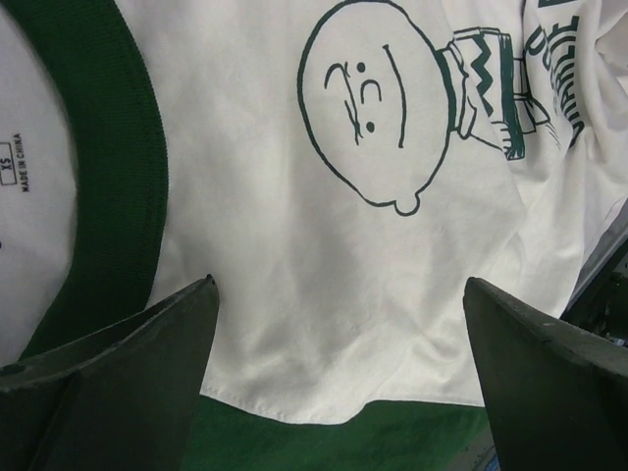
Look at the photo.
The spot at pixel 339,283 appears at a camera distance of 19 cm.
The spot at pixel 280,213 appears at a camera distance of 17 cm.
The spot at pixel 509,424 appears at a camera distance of 10 cm.
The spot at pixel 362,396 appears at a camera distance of 20 cm.
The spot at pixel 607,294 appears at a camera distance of 39 cm.
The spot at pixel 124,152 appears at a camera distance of 14 cm.
